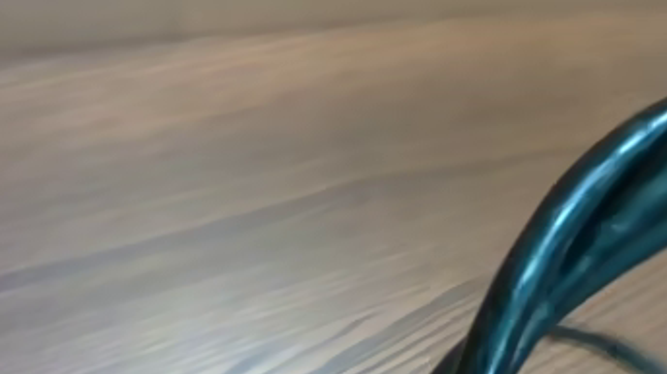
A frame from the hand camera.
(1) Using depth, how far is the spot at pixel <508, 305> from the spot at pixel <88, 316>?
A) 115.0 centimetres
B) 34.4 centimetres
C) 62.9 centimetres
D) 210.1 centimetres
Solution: B
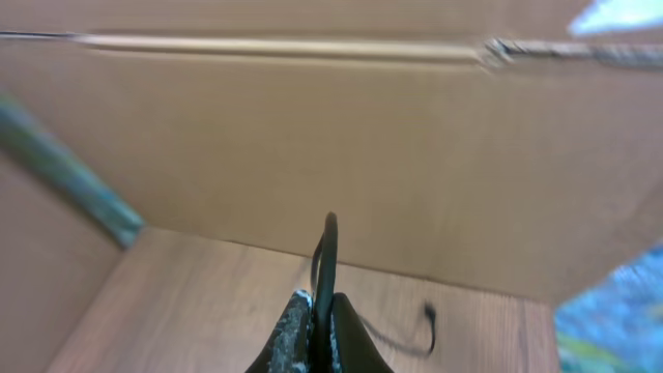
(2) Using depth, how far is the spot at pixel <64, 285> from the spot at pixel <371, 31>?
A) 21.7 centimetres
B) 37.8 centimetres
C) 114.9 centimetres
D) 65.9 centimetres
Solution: D
